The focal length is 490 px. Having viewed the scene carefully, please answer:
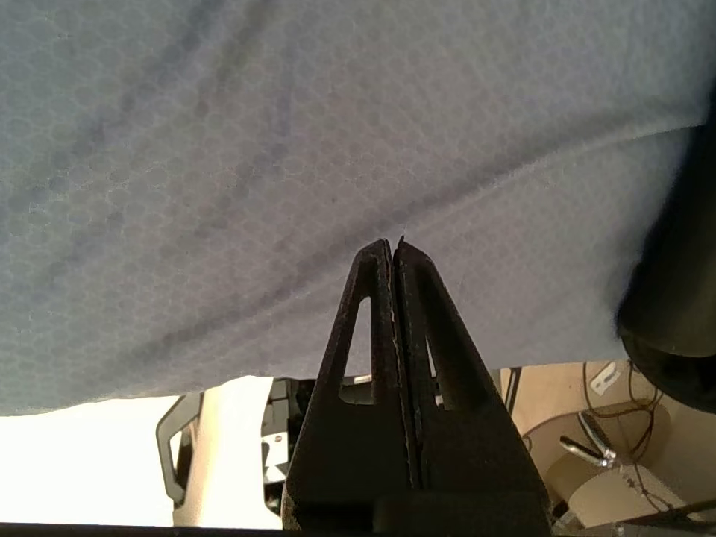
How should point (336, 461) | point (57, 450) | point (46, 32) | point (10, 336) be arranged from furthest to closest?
point (57, 450), point (10, 336), point (46, 32), point (336, 461)

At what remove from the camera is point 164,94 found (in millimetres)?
166

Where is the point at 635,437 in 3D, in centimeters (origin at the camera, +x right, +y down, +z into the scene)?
(77.4, 47.3, 135.1)

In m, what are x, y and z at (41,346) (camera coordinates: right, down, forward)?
(-0.134, 0.033, 0.200)

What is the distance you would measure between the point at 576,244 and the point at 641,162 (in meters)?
0.05

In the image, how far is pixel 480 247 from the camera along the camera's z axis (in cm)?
25.0

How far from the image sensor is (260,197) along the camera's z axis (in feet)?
0.64

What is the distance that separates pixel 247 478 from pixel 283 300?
0.57m

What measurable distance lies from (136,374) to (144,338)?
0.082ft

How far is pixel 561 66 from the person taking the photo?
22.1 centimetres

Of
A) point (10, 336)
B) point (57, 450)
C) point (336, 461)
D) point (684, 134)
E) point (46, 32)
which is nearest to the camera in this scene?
point (336, 461)

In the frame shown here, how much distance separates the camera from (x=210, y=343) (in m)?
0.22

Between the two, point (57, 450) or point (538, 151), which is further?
point (57, 450)

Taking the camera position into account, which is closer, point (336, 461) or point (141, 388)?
point (336, 461)

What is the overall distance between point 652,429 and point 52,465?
4.764 feet

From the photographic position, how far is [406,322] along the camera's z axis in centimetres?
9.8

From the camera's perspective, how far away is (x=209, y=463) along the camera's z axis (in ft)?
2.18

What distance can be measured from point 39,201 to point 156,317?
0.213 ft

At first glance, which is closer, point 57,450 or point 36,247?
point 36,247

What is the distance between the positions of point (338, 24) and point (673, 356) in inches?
11.96

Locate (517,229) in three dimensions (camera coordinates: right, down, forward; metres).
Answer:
(0.083, -0.020, 0.252)

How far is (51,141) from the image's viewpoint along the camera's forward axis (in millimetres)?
161

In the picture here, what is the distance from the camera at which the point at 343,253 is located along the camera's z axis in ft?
0.71
